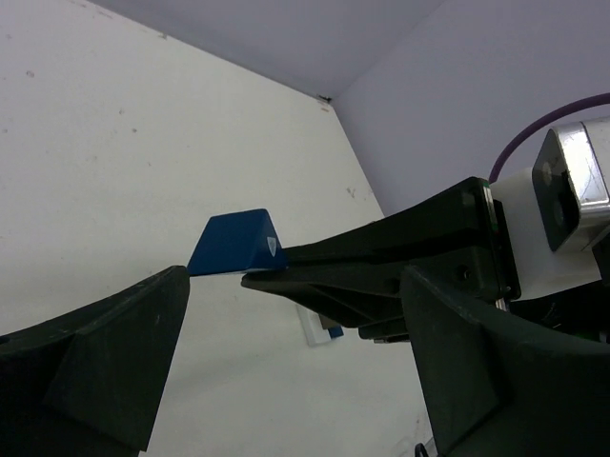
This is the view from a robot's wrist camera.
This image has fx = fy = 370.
Of the point at [137, 90] and the point at [97, 229], the lower depth value goes to the point at [97, 229].
Straight-line distance, the point at [209, 210] to the point at [185, 409]: 23 cm.
The z-distance from the camera to the point at [185, 409] is 33 cm.
The z-distance from the camera to the point at [75, 85] is 41 cm.
The point at [307, 304] sits 23 cm from the camera.
Of the point at [591, 24] and the point at [209, 210], nearest the camera position is the point at [209, 210].
The estimated distance from the point at [75, 85] to the point at [137, 90] is 8 cm.
A straight line from the point at [97, 229] to the point at [591, 24] would be 80 cm long.
